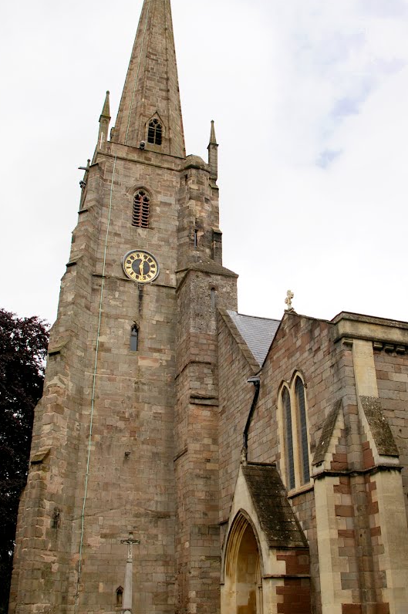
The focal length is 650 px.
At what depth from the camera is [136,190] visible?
28172 millimetres

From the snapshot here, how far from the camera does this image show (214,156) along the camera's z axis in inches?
1260

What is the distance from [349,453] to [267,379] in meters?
5.17

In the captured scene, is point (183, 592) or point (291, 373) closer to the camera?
point (291, 373)

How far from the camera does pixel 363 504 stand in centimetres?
1320

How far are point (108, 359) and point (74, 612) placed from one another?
8423 millimetres

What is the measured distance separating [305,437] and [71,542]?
9.50 m

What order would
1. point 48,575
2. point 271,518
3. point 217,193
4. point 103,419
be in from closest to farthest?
1. point 271,518
2. point 48,575
3. point 103,419
4. point 217,193

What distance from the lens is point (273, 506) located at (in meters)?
15.9

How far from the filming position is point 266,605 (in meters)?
14.5

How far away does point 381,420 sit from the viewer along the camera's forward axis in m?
13.6

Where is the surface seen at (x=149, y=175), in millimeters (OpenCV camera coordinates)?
(-2445, -5870, 28705)

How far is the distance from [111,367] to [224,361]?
4.48m

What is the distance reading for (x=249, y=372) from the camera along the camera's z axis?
20.1 meters

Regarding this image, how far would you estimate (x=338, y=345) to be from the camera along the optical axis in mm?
14555

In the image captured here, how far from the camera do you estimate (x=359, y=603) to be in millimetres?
12766

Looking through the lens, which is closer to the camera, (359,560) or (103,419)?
(359,560)

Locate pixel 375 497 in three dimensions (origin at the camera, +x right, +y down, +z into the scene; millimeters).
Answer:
(3368, 3746, 12896)

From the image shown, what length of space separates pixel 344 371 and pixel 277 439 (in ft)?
13.0

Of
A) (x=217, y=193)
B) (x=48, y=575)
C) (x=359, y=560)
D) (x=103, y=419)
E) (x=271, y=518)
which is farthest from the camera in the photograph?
(x=217, y=193)

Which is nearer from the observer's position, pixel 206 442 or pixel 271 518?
pixel 271 518

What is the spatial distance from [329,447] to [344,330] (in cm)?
265

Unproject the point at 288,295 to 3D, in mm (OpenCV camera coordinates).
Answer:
(2364, -337, 18034)
